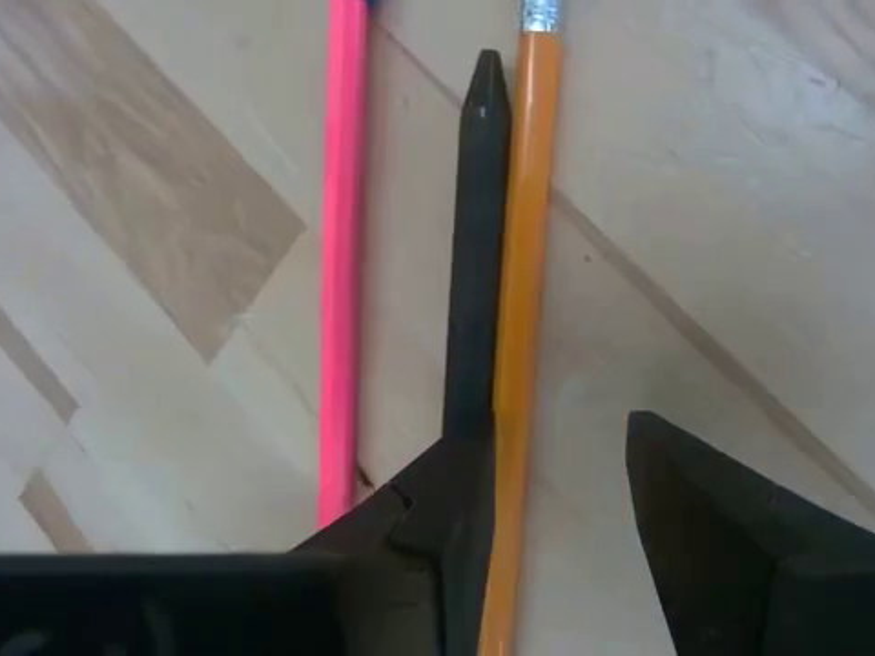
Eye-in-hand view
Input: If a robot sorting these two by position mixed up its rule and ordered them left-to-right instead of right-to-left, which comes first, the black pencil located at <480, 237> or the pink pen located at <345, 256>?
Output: the pink pen
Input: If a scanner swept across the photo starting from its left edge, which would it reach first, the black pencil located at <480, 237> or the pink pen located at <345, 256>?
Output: the pink pen
